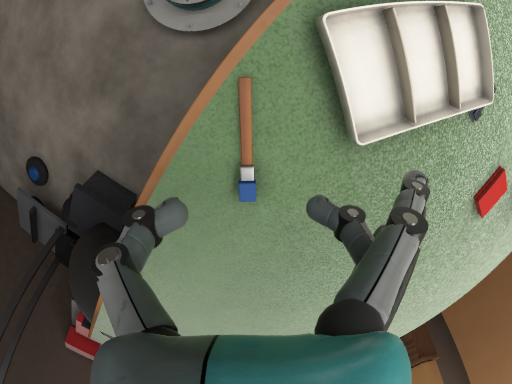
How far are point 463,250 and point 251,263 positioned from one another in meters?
0.569

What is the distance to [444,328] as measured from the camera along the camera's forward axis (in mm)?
1457

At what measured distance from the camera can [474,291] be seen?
123.9 centimetres

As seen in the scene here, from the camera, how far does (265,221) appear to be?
338 millimetres

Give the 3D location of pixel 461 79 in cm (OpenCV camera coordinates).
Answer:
(29.2, -16.0, 20.6)

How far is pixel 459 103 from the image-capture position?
0.204 meters

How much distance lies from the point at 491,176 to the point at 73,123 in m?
1.656

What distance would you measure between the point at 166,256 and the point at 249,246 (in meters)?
0.152

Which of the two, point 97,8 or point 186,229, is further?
point 97,8

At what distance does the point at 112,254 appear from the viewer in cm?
7.5

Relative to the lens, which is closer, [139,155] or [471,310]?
[139,155]

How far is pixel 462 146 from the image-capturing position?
0.884 ft

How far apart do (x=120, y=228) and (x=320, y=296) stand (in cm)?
102.9

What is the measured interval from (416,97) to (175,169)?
0.330 m

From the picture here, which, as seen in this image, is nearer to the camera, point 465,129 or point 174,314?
point 465,129

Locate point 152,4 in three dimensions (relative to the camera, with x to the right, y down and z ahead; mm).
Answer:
(-421, -763, 651)

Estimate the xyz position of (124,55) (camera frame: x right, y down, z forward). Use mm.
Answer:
(-595, -617, 796)

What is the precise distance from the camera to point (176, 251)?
372 mm

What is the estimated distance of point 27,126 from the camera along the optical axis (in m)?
0.903

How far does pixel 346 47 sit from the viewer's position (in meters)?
0.204

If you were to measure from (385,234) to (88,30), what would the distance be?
130.4 cm

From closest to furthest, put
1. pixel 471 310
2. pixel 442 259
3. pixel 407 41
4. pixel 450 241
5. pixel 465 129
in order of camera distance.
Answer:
pixel 407 41
pixel 465 129
pixel 450 241
pixel 442 259
pixel 471 310

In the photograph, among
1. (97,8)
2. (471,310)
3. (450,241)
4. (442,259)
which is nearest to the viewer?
(450,241)
